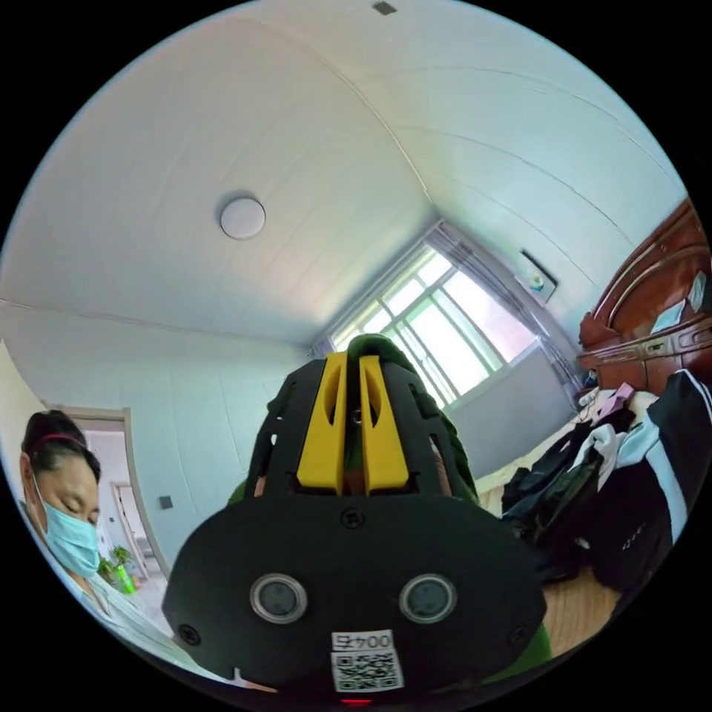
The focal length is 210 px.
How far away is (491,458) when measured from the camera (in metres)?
2.028

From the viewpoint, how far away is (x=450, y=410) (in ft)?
8.289

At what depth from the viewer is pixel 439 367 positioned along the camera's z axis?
9.200 feet

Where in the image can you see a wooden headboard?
(653, 319)

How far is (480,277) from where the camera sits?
2.335 metres

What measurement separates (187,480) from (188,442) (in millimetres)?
398

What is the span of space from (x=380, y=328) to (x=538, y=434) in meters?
2.755

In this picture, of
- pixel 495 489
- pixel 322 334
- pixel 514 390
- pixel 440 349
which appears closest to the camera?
pixel 495 489

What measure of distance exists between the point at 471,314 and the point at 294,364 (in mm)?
2858

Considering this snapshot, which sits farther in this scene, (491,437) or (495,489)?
(491,437)

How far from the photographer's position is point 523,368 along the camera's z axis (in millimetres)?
2011

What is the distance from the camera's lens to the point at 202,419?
187.1 centimetres

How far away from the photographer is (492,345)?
2.350 metres

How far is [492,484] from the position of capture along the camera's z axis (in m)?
1.299

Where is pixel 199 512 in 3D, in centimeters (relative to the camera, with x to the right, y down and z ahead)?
(-146.0, 136.4, 125.1)

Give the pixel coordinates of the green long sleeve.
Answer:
[368, 346]

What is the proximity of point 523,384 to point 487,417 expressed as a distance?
58.9 cm

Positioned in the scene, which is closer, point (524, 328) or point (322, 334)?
point (524, 328)

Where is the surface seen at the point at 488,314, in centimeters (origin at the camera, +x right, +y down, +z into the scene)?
(171.8, -64.4, 239.4)
